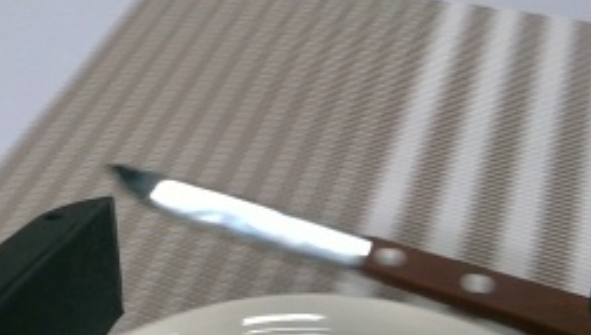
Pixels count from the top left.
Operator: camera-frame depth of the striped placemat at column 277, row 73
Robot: 22.4 cm
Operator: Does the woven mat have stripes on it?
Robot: Yes, it does
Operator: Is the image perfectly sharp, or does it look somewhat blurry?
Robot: The image looks somewhat blurry.
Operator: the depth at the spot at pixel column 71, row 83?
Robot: 23.5 cm
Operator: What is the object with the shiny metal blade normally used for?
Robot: Cutting food
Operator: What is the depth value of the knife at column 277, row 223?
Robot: 18.0 cm
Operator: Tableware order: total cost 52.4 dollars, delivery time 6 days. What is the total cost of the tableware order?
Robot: The total cost of the order is 52.4 dollars.
